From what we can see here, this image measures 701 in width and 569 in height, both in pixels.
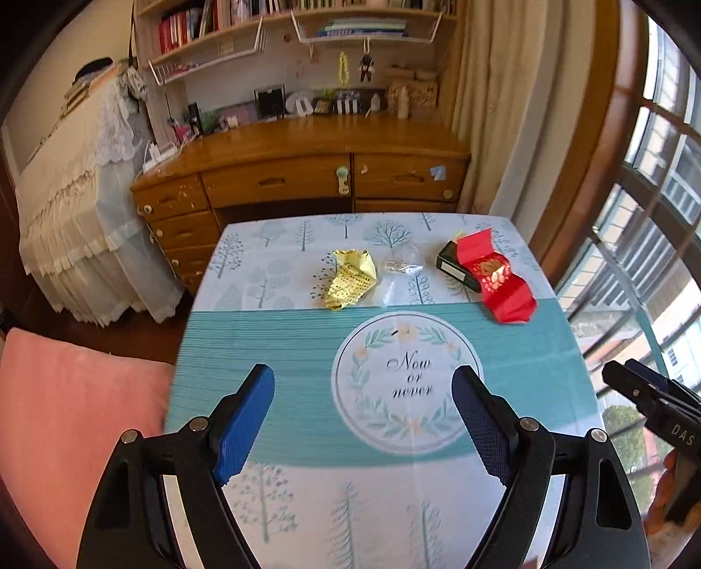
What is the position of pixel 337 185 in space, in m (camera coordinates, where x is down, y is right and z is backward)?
(-0.343, -0.066, -0.761)

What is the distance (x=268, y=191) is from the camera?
0.770 m

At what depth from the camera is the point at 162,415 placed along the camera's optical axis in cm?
41.5

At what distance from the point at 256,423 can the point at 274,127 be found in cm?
108.3

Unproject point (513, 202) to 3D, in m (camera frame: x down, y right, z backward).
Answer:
(-0.279, 0.443, -0.651)

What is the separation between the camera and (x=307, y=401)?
326mm

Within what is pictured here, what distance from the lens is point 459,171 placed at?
0.707 m

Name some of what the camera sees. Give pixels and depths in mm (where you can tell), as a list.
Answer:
- scrunched clear plastic wrapper [401,266]
- small black box [454,268]: 431 mm

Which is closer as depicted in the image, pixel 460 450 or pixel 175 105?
pixel 460 450

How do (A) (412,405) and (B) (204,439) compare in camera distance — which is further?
(A) (412,405)

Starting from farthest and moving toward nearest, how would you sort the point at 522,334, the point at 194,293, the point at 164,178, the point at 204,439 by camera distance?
the point at 194,293 → the point at 164,178 → the point at 522,334 → the point at 204,439

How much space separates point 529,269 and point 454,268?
0.185 m

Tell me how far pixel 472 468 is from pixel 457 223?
477 mm

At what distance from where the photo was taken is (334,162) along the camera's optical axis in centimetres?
70.0

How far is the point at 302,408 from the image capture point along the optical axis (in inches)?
12.62

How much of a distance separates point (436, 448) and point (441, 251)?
31.6 cm

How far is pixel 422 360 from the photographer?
35.8cm

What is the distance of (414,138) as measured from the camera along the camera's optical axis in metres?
0.722
